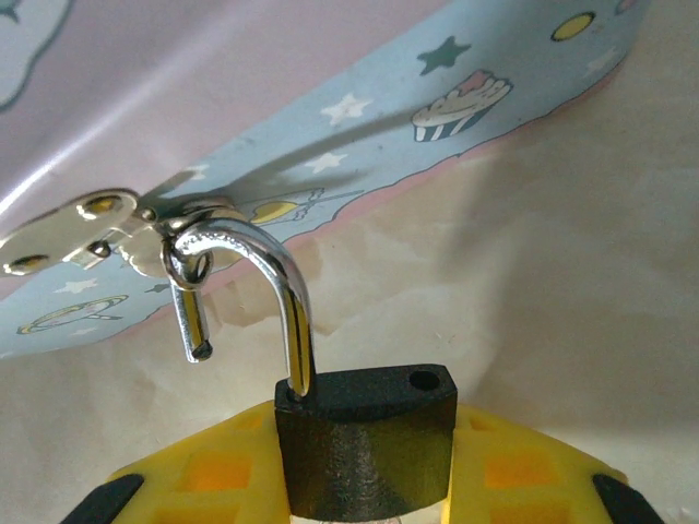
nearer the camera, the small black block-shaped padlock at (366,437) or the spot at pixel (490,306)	the small black block-shaped padlock at (366,437)
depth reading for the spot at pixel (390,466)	66 millimeters
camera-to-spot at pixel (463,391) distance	98 millimeters
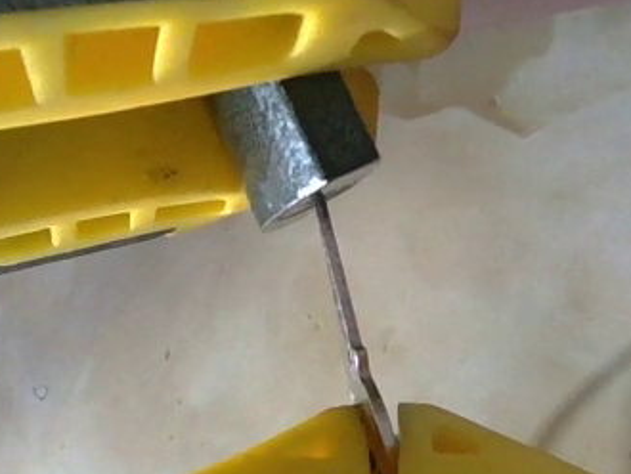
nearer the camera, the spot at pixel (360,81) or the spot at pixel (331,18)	the spot at pixel (331,18)
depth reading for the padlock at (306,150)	77 millimeters
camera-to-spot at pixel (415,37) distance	75 millimeters
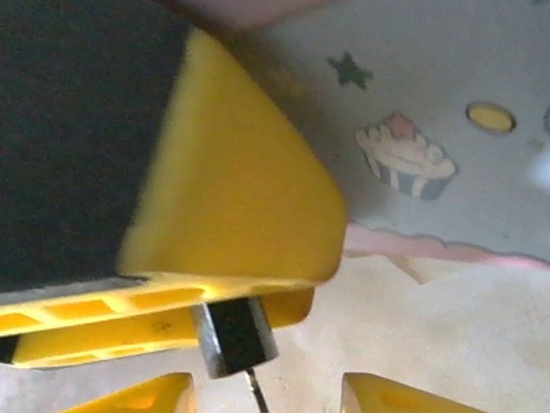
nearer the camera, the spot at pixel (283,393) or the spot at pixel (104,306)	the spot at pixel (104,306)
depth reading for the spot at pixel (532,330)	112 millimeters
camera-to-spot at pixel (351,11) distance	63 millimeters
